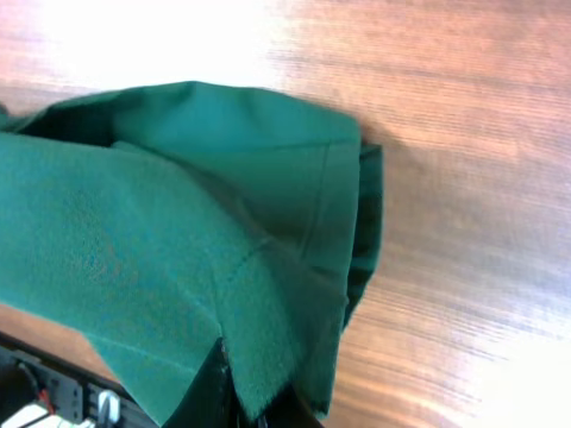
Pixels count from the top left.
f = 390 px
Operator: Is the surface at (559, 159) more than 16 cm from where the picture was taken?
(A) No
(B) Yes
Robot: B
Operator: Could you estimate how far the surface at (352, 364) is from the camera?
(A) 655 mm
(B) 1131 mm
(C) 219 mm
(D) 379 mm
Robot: D
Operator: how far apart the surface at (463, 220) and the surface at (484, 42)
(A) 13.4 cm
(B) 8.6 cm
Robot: A
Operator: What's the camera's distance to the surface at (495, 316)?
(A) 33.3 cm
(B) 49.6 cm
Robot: A
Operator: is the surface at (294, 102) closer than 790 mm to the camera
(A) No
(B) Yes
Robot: B
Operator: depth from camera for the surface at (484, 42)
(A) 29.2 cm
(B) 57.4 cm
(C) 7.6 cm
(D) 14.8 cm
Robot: A
